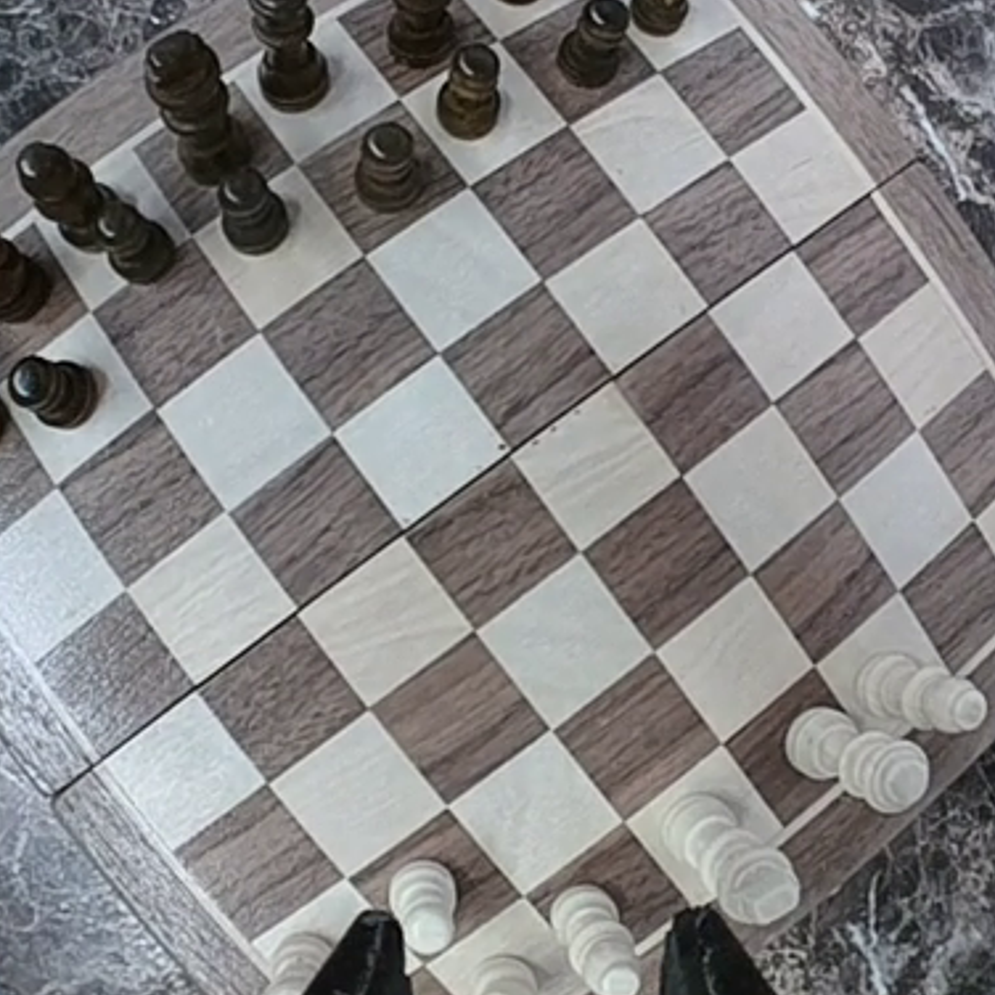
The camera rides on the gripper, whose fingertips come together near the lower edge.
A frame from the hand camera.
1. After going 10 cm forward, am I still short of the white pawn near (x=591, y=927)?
no
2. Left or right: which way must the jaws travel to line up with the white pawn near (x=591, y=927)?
Confirmed: right.
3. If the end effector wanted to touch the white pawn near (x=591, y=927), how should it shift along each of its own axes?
Go 1.2 cm to the right, 7.9 cm down and 6.3 cm forward.
